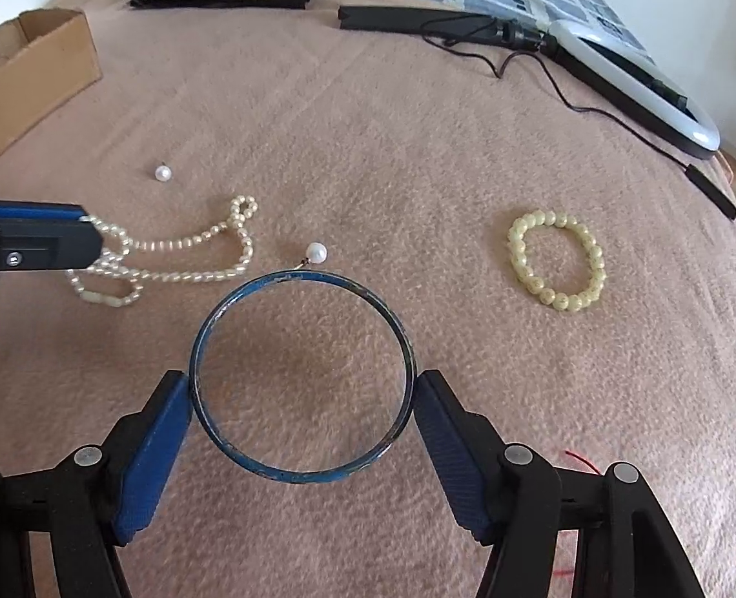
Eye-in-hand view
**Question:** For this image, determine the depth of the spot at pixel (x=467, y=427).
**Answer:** ~3.5 inches

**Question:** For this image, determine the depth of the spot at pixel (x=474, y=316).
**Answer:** ~6.4 inches

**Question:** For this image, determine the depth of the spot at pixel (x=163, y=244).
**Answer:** ~6.3 inches

